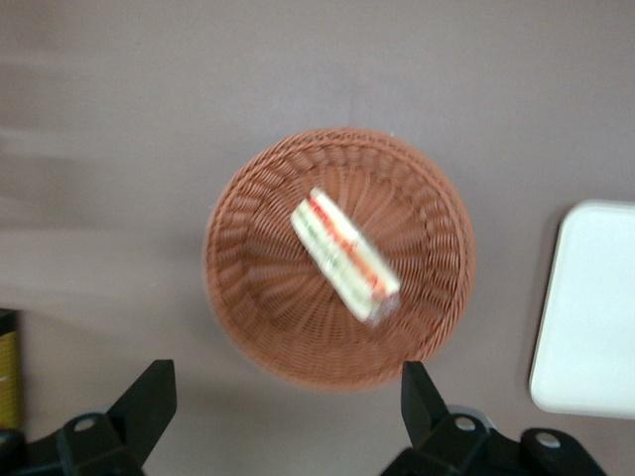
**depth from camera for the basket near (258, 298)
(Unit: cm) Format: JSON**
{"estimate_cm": 47.0}

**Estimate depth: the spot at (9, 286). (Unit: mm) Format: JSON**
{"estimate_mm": 482}

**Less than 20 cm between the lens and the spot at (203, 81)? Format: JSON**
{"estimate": false}

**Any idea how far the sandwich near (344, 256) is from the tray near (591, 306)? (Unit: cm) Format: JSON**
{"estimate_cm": 34.0}

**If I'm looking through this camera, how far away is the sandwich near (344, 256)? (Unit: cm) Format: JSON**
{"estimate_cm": 37.0}

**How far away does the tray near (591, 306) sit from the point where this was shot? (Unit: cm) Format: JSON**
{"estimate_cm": 47.7}

